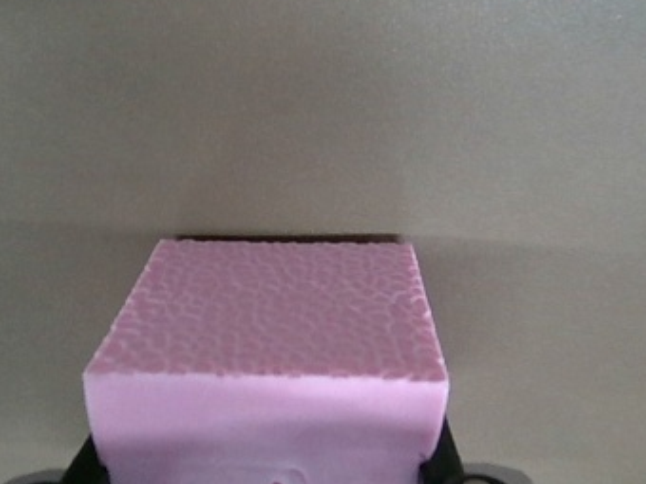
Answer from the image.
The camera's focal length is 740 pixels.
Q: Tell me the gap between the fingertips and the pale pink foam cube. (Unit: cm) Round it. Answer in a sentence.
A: The distance separating the pale pink foam cube from the fingertips is 5 centimeters.
